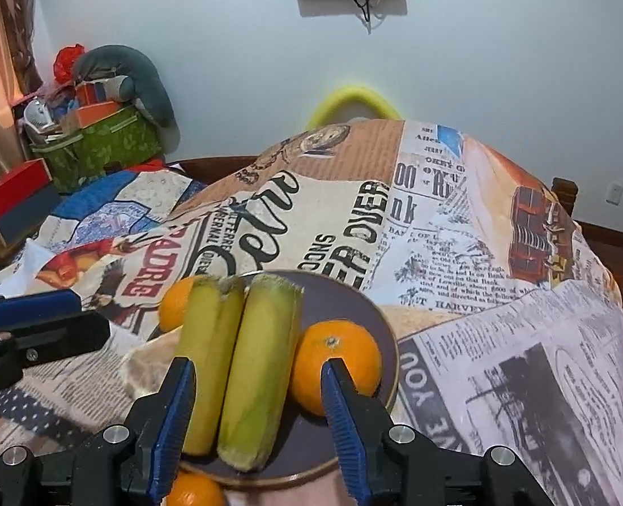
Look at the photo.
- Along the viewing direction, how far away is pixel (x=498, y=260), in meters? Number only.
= 0.346
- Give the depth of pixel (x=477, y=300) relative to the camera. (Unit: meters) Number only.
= 0.298
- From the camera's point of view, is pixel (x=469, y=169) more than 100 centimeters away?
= No
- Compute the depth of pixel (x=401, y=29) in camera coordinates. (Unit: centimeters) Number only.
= 110.2
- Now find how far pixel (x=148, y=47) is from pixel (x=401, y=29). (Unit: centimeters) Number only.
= 114.8
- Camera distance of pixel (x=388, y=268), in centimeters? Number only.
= 35.5
